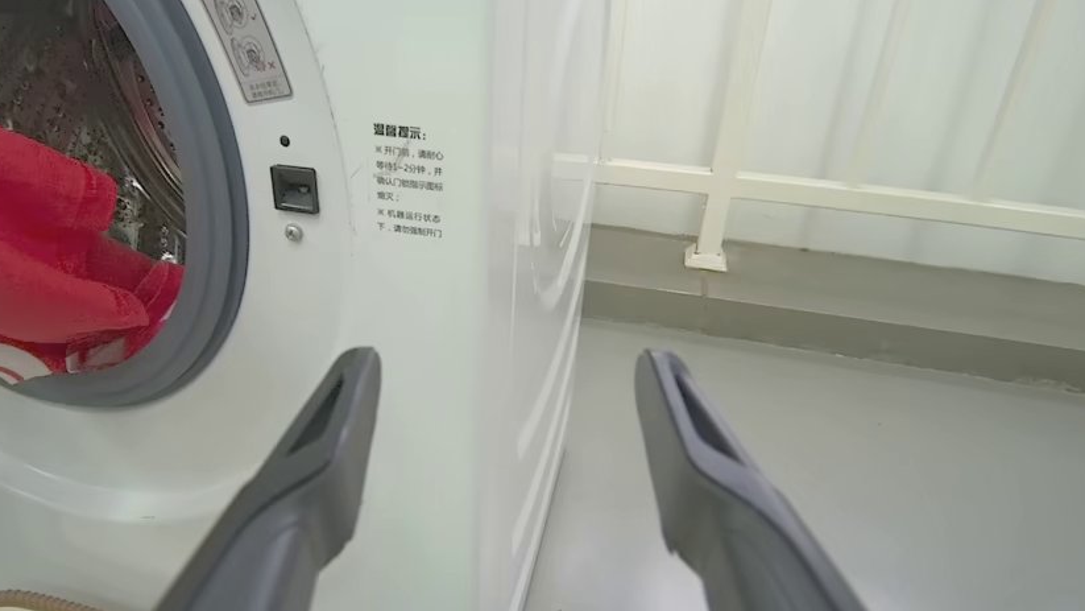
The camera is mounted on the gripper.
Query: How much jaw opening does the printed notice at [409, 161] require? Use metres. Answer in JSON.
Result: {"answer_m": 0.032}
